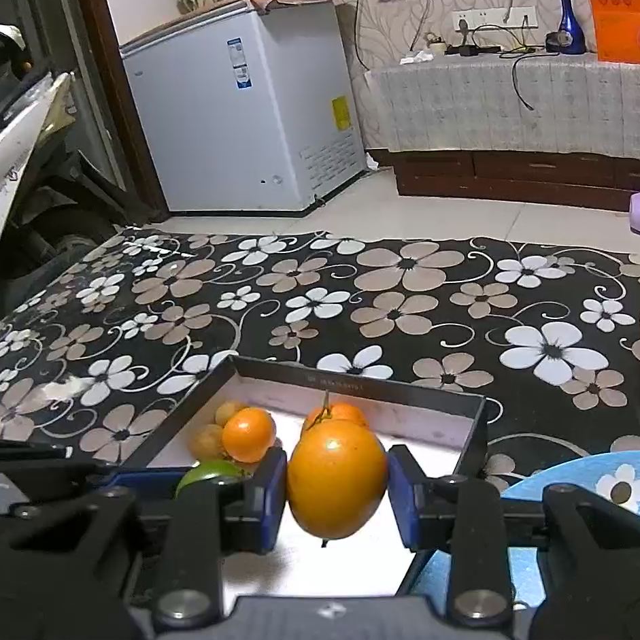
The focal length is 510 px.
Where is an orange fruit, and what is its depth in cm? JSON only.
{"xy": [339, 462], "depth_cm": 13.0}
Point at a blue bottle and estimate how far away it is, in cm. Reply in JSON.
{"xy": [565, 41], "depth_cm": 143.5}
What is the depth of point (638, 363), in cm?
30.1
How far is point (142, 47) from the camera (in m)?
1.800
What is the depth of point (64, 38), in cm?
187.6
